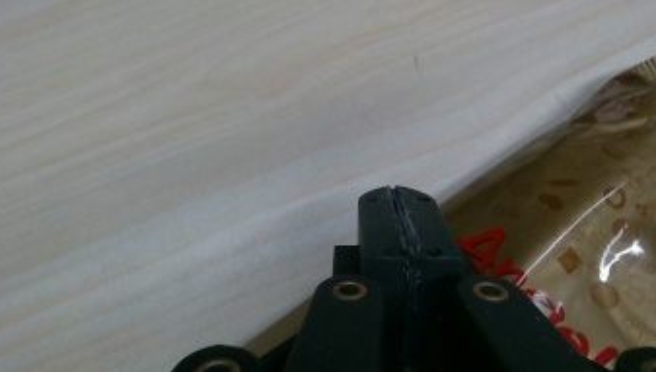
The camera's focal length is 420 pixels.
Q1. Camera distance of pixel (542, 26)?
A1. 155 mm

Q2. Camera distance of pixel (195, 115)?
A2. 154 mm

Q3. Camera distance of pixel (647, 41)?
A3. 148 mm

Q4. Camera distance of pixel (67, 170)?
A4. 151 mm

